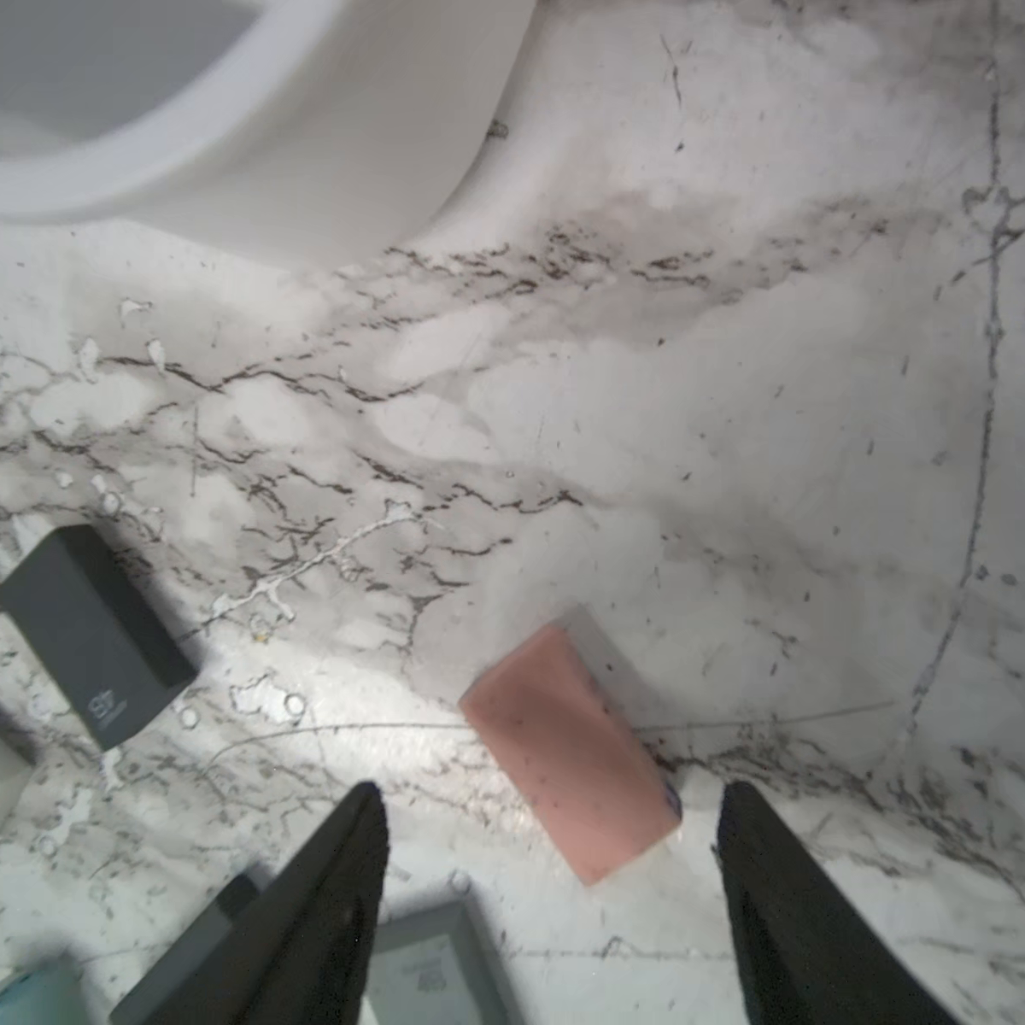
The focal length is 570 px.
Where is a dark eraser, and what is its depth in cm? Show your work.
Pixel: (119, 667)
Opposite edges: (34, 549), (154, 716)
Span in pixels = √((154 - 34)² + (716 - 549)²) = 206 px
Actual span ≈ 4.6 cm
Depth = focal length × actual span / span in pixels = 570 × 4.6 / 206 = 12.7 cm
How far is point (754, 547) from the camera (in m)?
0.116
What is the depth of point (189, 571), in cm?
13.8
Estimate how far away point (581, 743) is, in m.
0.117
